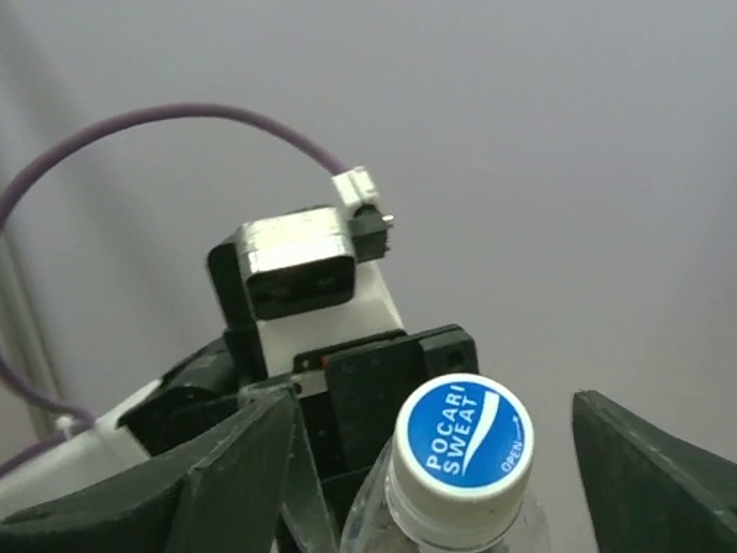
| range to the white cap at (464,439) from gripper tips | 0.6 inches. |
